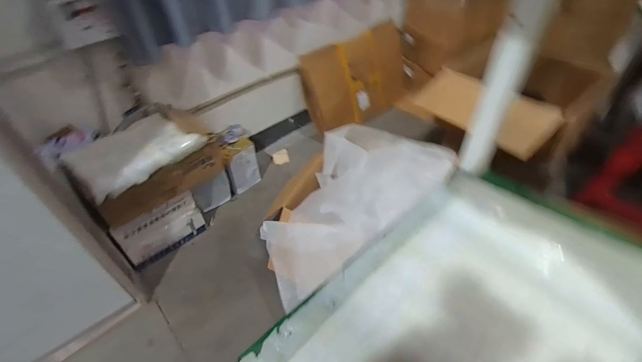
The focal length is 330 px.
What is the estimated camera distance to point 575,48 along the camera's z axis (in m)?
2.036

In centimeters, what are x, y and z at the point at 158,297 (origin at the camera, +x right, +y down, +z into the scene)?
(-67.4, 48.3, 135.3)

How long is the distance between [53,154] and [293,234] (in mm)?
973

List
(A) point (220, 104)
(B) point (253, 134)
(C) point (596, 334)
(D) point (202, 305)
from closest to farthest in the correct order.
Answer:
(C) point (596, 334), (D) point (202, 305), (A) point (220, 104), (B) point (253, 134)

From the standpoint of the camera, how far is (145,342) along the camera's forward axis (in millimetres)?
1245

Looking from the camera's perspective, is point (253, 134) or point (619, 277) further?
point (253, 134)

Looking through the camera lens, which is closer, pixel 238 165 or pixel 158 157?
pixel 158 157

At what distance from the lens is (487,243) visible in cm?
54.8

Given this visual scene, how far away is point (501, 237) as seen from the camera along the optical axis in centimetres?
55.7

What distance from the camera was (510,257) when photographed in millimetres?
528

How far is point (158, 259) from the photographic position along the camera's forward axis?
150.0 centimetres

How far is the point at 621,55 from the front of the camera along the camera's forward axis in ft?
4.789

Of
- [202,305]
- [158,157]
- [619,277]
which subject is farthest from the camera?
[202,305]

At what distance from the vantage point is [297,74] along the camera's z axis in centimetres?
194.8

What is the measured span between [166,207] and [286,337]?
109.7 cm

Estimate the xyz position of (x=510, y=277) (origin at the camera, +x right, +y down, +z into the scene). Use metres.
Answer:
(0.294, 0.149, 0.506)

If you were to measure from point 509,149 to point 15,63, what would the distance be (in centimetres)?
158.8

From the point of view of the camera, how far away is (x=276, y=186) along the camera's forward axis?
5.924 ft

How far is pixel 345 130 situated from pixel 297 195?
0.366 m

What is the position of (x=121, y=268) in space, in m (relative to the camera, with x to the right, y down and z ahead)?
(-0.844, 0.367, 1.382)

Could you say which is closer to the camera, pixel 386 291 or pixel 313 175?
pixel 386 291

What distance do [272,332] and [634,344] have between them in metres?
0.476

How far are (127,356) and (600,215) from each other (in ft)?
6.452
